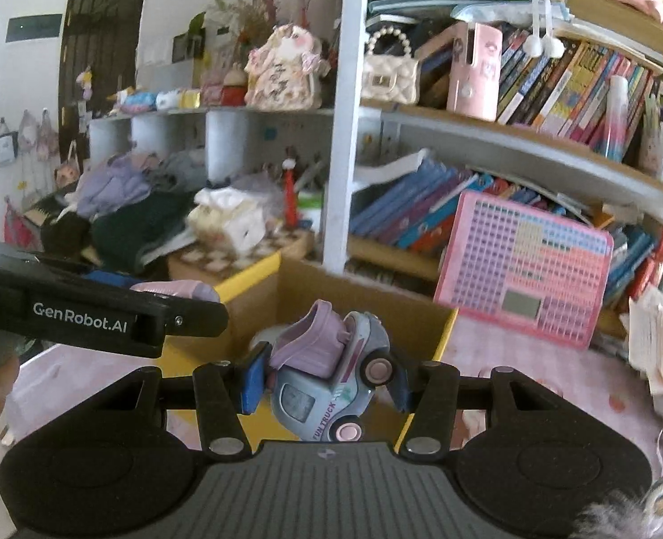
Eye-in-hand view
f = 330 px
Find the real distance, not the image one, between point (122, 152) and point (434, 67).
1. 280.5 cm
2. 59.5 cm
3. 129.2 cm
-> 3
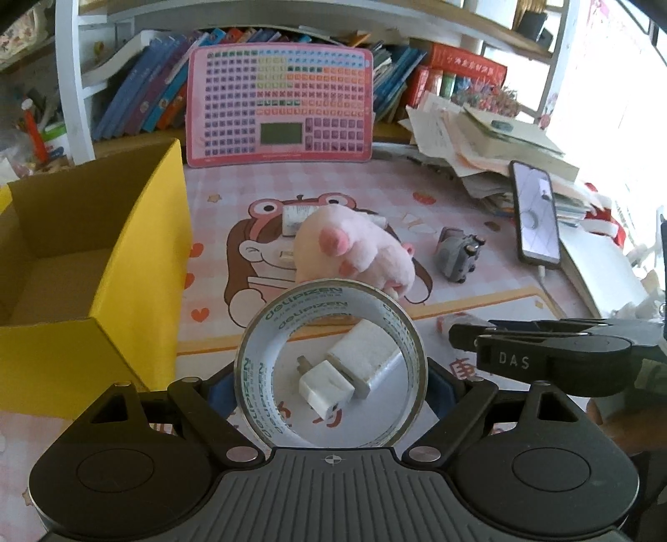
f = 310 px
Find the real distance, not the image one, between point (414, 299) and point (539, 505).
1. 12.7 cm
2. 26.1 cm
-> 2
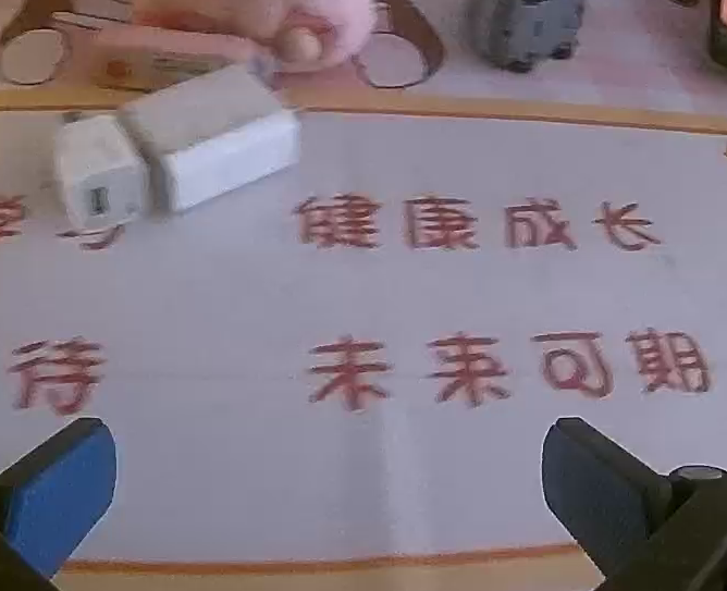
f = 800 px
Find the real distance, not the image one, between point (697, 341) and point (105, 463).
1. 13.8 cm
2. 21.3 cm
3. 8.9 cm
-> 2
